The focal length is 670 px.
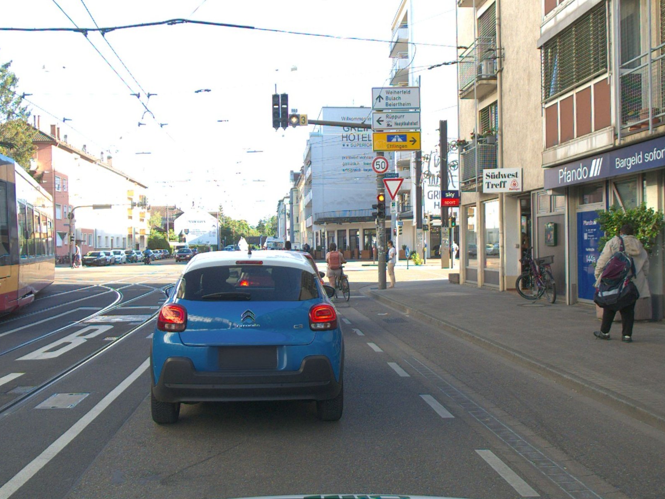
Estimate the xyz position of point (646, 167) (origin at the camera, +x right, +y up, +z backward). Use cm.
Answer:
(518, 129, -1115)

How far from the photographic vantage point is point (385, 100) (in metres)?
23.3

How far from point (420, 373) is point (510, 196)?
11558mm

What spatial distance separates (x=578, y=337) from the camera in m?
9.90

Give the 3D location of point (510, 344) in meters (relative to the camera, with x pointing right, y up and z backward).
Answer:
(2.57, -1.31, -9.76)

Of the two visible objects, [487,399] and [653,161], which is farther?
[653,161]

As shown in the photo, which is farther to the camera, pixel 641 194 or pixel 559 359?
pixel 641 194

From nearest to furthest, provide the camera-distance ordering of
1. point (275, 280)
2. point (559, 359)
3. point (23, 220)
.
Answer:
point (275, 280), point (559, 359), point (23, 220)

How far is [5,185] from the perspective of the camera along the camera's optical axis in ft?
41.8

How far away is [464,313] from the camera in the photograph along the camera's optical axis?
14016mm

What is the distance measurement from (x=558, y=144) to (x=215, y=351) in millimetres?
10783

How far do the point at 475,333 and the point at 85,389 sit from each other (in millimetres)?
6201

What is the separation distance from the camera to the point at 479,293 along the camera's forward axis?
1839 centimetres

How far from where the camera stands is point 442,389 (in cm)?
756

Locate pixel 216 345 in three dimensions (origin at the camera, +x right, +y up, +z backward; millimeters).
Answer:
(-951, -749, -5484)

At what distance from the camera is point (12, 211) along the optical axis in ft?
44.2

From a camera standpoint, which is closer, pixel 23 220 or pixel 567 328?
pixel 567 328

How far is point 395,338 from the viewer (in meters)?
11.8

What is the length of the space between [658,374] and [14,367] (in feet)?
25.6

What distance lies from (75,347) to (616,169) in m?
9.66

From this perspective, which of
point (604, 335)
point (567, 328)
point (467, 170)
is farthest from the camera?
point (467, 170)

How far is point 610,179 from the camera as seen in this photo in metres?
13.4

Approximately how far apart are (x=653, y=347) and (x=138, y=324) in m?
9.35
